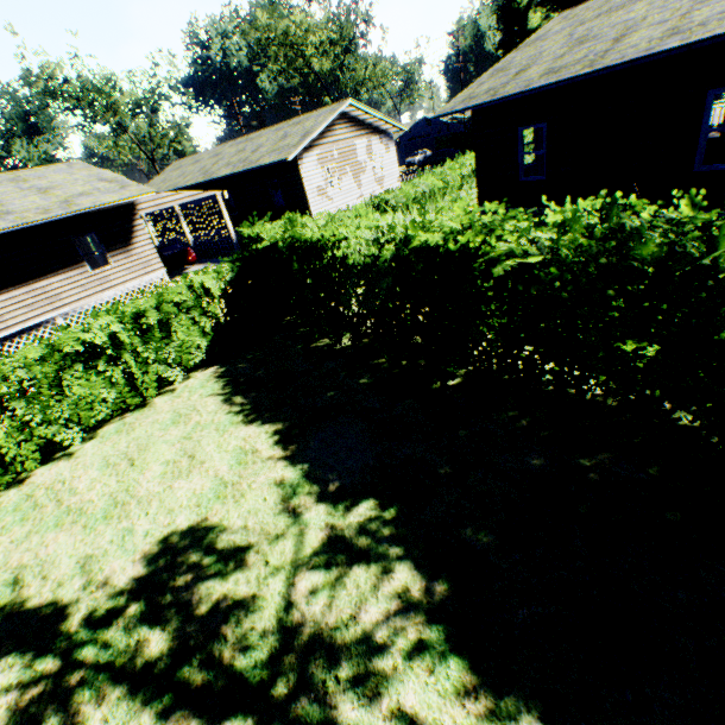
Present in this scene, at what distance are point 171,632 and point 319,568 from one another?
1757 millimetres

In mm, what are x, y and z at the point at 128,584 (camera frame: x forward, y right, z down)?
(4946, -3057, 2891)

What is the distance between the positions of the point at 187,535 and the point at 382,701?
3420 mm

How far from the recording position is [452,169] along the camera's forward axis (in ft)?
62.0

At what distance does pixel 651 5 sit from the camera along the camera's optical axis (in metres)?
9.73

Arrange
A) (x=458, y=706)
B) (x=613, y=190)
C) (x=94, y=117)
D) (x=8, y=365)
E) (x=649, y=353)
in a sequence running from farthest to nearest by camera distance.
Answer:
1. (x=94, y=117)
2. (x=613, y=190)
3. (x=8, y=365)
4. (x=649, y=353)
5. (x=458, y=706)

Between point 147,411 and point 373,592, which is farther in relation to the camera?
point 147,411

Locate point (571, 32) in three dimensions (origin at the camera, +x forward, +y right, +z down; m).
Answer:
(11.83, 6.47, -10.26)

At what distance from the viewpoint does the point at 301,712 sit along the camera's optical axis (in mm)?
3436

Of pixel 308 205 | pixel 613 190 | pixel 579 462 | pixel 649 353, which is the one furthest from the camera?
pixel 308 205

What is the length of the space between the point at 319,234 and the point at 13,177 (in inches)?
747

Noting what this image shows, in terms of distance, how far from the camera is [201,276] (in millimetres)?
9910

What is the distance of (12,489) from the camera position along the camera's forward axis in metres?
7.33

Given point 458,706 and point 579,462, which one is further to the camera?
point 579,462

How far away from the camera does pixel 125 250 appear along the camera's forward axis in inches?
683

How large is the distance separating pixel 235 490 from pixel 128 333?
496cm

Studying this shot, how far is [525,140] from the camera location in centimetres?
2689

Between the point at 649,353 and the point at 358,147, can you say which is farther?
the point at 358,147

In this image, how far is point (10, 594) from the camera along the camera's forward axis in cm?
519

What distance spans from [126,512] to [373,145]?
2695 centimetres

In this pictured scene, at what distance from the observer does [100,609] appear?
15.5ft

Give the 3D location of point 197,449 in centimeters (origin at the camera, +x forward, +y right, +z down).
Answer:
(713, -311, 164)

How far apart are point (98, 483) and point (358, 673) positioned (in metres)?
5.89
